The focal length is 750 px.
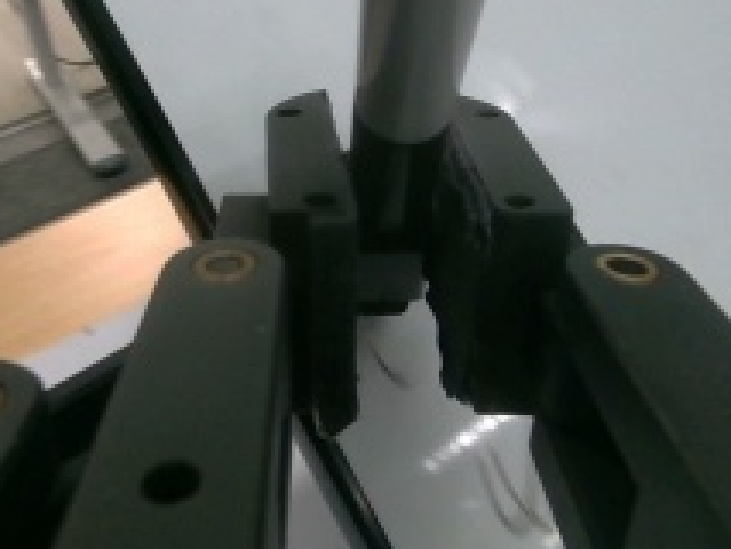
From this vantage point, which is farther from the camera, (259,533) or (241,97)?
(241,97)

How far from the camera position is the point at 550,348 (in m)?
0.086

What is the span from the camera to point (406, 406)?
0.110m

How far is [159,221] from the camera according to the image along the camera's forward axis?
37.8 centimetres

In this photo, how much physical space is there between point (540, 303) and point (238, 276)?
36 millimetres

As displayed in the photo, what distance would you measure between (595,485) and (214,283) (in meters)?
0.044

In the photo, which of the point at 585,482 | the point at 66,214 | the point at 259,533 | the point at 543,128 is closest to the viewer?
the point at 259,533

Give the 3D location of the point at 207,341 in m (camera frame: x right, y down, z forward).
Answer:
(-0.015, 0.006, 0.068)

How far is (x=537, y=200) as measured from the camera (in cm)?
8.7

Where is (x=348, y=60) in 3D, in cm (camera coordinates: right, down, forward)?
(-0.3, -3.6, 12.3)

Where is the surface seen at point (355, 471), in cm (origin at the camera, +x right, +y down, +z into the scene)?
(-0.2, 2.9, 11.3)

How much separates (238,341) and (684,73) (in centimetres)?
12.4

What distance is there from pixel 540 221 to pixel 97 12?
7.4 cm

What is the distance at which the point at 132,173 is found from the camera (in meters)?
1.345

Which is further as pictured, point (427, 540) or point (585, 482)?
point (427, 540)

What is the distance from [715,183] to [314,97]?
0.280ft

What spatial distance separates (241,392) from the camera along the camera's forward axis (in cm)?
6.2

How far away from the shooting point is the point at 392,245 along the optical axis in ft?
0.345

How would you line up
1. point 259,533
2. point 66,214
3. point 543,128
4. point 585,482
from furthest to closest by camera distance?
1. point 66,214
2. point 543,128
3. point 585,482
4. point 259,533

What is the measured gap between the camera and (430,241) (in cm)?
10.5

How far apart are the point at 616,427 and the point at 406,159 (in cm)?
4.4

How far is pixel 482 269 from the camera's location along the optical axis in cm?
8.8

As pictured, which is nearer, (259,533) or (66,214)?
(259,533)
